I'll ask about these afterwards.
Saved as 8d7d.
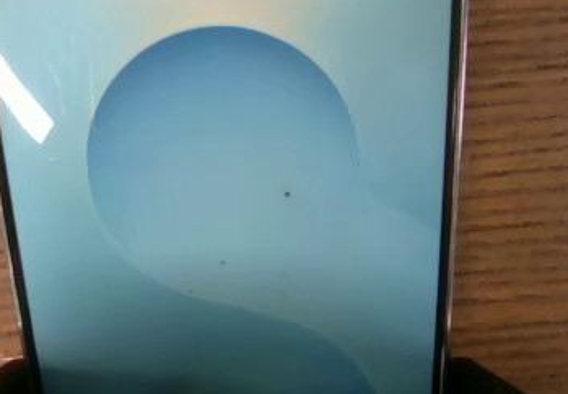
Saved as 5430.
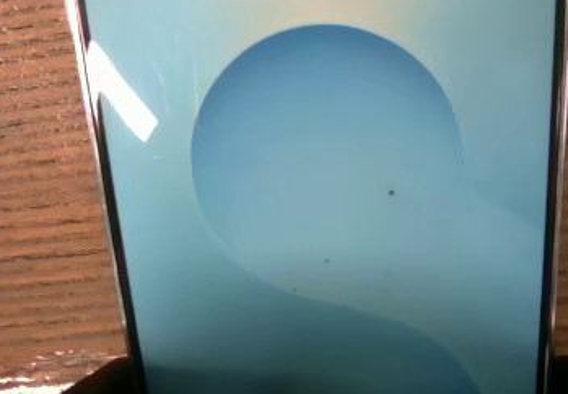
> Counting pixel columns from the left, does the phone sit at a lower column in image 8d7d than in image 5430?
yes
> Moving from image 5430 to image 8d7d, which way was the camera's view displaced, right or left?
right
